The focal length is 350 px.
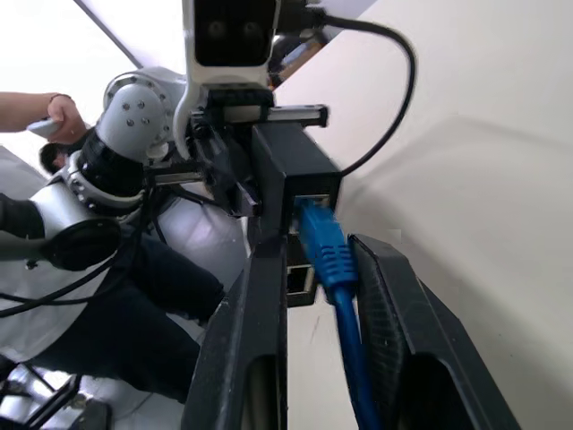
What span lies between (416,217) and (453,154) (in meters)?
0.058

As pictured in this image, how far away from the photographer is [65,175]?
28.3 cm

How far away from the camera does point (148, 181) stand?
0.206 meters

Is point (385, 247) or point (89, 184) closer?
point (385, 247)

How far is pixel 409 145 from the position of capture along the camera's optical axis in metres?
0.287

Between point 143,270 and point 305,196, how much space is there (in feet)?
2.780

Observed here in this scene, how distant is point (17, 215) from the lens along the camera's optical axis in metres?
0.267

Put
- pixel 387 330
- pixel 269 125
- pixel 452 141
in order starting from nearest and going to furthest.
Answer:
pixel 387 330 → pixel 269 125 → pixel 452 141

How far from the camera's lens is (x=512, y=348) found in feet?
0.502

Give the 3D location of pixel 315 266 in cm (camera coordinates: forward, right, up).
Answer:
(9.2, 0.9, -1.3)

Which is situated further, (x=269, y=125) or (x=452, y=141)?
(x=452, y=141)

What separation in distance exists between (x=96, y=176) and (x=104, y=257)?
0.083 meters

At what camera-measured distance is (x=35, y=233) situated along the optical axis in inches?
10.94

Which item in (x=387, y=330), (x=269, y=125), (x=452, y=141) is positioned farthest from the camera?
(x=452, y=141)

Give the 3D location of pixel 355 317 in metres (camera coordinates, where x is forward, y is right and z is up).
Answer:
(0.080, 0.017, -0.023)

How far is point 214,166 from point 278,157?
0.119 ft

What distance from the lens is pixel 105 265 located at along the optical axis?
0.335 m

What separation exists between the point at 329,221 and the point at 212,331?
0.048 meters

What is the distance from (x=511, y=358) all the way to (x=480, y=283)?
1.57 inches

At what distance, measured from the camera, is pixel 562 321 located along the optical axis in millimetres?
147

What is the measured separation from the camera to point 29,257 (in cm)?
28.8

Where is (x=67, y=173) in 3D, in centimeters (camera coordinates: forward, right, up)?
(28.2, -17.3, 3.3)
